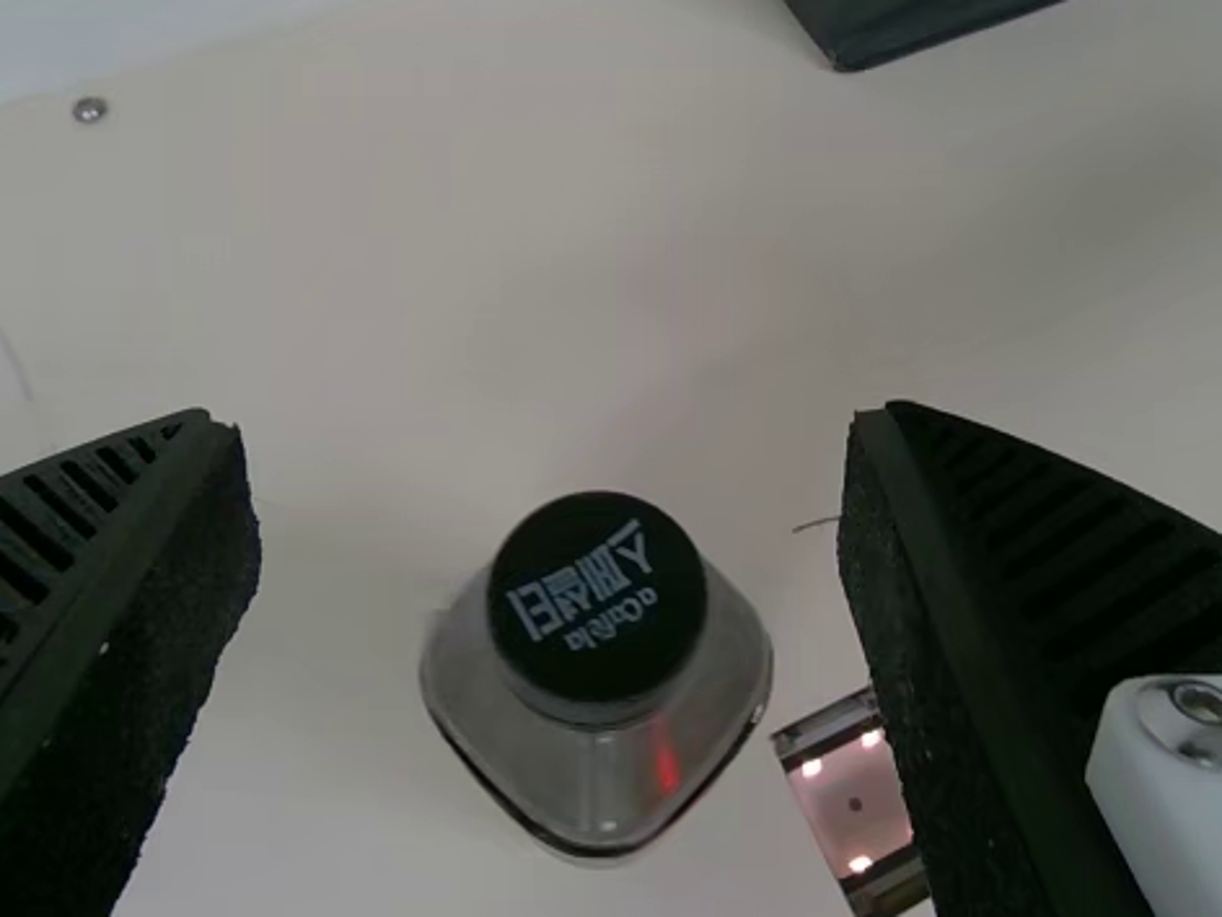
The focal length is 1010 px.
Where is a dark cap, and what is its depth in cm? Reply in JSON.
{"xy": [596, 599], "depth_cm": 17.6}
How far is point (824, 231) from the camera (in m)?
0.421
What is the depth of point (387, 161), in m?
0.435
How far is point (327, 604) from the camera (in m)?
0.340
